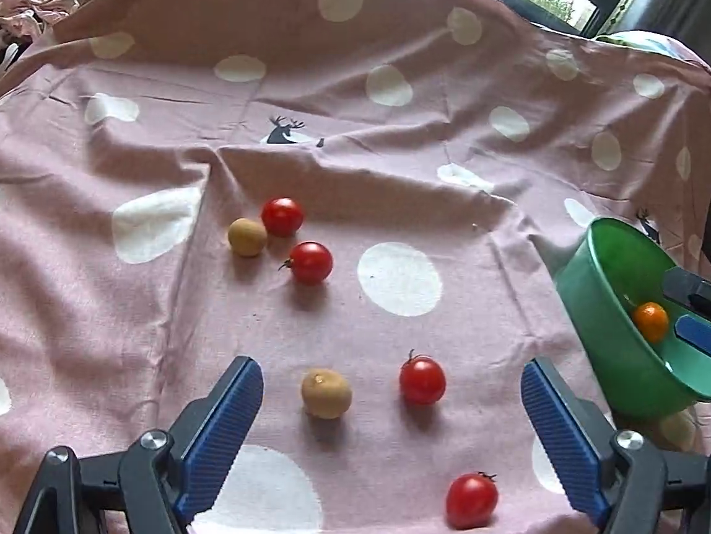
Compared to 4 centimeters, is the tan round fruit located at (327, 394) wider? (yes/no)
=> no
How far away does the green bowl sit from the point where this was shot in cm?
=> 37.2
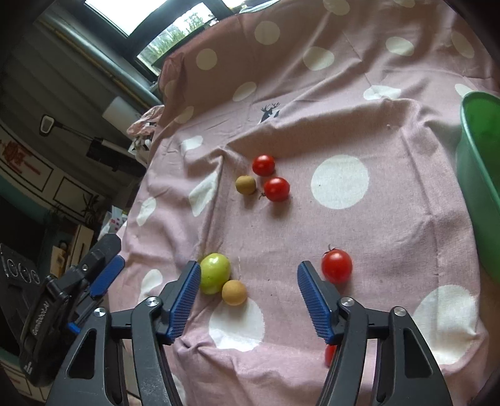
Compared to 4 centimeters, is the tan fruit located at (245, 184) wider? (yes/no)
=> no
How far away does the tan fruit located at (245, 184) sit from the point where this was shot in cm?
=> 24.0
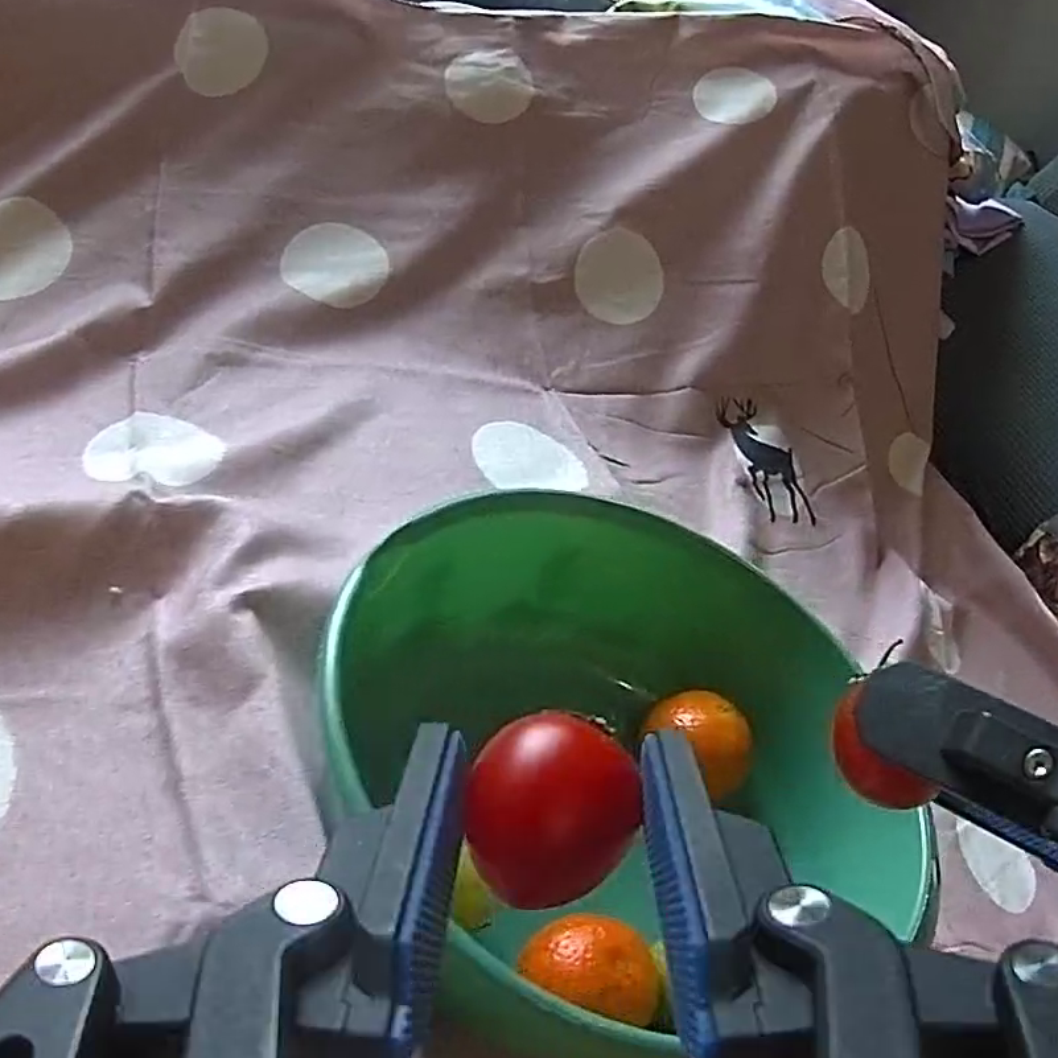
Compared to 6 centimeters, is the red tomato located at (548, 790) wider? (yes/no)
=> no
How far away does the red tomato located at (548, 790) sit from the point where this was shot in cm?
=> 11.8
